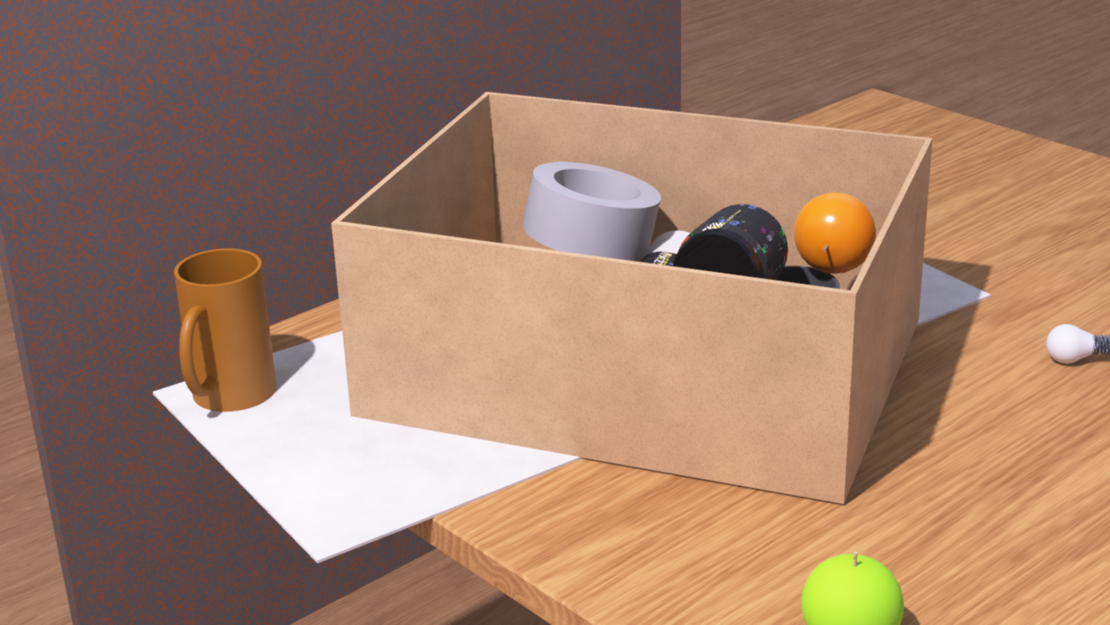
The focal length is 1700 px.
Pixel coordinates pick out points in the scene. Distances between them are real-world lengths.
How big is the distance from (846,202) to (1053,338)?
0.217m

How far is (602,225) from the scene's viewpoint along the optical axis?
1403 mm

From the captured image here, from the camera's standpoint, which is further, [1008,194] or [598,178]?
[1008,194]

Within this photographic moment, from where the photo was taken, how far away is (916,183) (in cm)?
135.3

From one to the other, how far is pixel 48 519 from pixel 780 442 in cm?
141.2

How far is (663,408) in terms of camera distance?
125.2 centimetres

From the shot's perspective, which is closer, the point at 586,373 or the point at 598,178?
the point at 586,373

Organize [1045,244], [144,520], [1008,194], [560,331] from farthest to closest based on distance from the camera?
[144,520] > [1008,194] > [1045,244] > [560,331]

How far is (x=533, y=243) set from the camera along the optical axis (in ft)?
5.188

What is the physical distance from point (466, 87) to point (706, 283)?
34.88 inches

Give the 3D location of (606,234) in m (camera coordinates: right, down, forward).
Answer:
(0.042, -0.065, 1.406)

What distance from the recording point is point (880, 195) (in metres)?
1.435

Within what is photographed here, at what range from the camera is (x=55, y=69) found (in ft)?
5.418

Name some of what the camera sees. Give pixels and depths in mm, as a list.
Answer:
- bulb (1075, 343): 1390 mm

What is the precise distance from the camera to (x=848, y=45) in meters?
4.010

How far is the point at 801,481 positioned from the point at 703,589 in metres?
0.134

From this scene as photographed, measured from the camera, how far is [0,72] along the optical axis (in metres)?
1.614

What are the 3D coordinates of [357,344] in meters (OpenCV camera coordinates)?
(-0.154, 0.025, 1.328)
